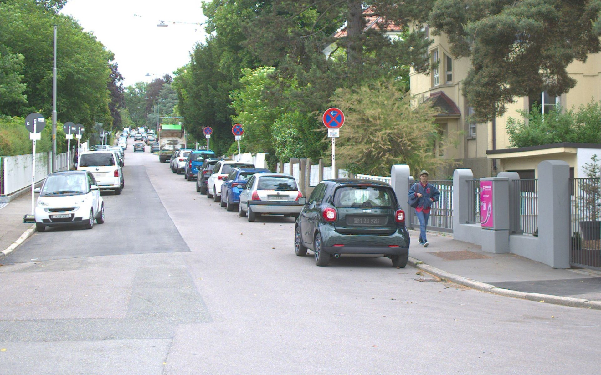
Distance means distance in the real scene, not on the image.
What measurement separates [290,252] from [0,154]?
69.7 feet

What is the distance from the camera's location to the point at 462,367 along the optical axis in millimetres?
8962

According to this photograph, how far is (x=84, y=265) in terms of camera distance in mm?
19434

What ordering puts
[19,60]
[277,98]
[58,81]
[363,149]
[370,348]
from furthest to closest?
[58,81] → [19,60] → [277,98] → [363,149] → [370,348]

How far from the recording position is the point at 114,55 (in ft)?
215

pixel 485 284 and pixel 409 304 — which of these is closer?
pixel 409 304

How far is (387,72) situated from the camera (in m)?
36.2

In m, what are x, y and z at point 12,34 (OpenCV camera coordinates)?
(-14.66, -7.59, 54.93)

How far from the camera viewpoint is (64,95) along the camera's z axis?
2330 inches

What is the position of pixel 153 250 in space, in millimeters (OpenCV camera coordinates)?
(-2973, 1364, 22030)

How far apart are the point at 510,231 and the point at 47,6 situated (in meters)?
51.8

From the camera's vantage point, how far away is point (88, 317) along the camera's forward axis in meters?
12.0

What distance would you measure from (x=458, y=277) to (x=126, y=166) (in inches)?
1223

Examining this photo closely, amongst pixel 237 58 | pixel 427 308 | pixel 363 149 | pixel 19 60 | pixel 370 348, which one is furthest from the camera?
pixel 237 58

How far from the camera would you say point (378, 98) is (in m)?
34.9

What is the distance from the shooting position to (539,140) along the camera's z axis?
3576cm

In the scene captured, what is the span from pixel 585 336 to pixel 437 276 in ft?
22.8

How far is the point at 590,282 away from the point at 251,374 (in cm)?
938

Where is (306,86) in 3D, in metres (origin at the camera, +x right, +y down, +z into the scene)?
(0.32, -3.91, 43.41)

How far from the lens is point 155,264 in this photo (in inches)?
753

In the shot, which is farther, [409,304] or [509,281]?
[509,281]

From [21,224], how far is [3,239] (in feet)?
17.3

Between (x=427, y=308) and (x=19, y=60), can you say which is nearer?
(x=427, y=308)
